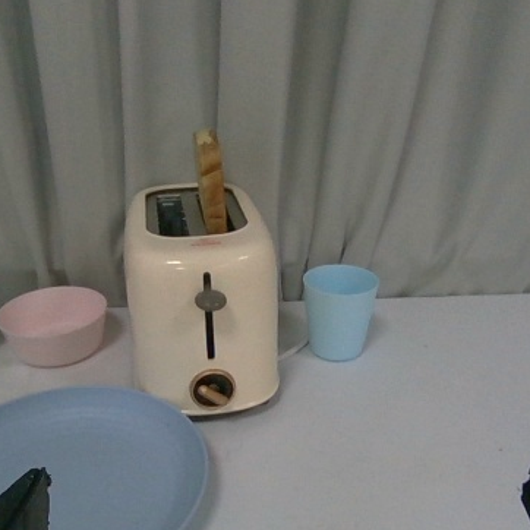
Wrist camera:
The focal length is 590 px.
Question: How far should I advance the hand so its fingertips are level with the cream toaster (millimetres)? Roughly is fine.
Answer: ~333 mm

Question: Check the distance from my fingertips to the blue plate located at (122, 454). Give it in millimetres. Roughly is fine.
Answer: ~408 mm

Question: I need to center on the cream toaster. Shift left or right?
Answer: left

